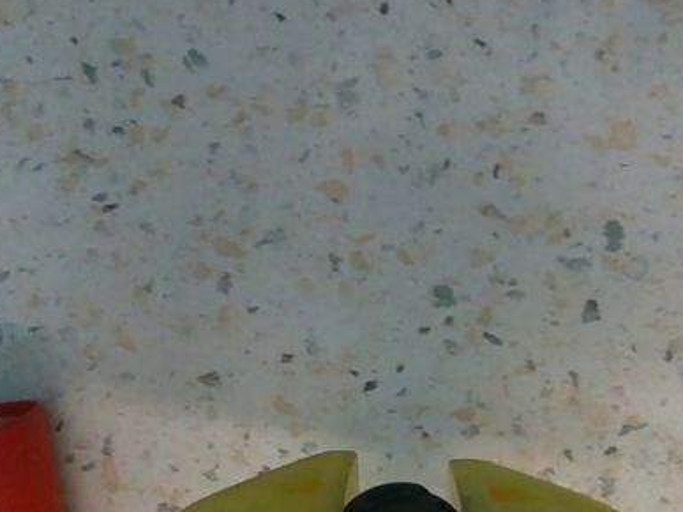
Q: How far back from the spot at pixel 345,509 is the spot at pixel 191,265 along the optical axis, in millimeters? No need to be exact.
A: 33 millimetres
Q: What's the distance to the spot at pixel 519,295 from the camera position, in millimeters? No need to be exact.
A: 102 millimetres
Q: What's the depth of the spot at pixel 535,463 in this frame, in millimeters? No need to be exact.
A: 105 millimetres
